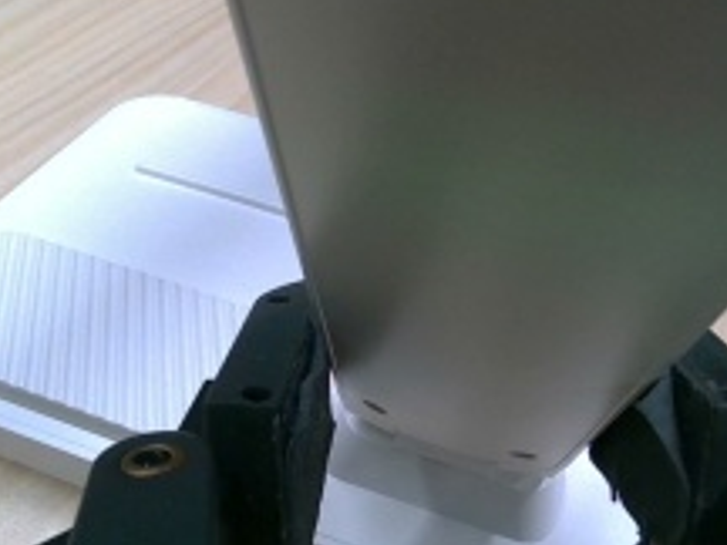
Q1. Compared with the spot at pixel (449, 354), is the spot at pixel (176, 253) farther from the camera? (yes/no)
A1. Yes.

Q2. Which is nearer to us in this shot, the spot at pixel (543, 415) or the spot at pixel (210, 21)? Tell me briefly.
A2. The nearer one is the spot at pixel (543, 415).

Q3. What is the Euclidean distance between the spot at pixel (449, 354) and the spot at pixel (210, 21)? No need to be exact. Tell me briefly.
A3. Approximately 249 mm.

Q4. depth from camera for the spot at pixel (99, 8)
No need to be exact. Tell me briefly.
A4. Roughly 296 mm.

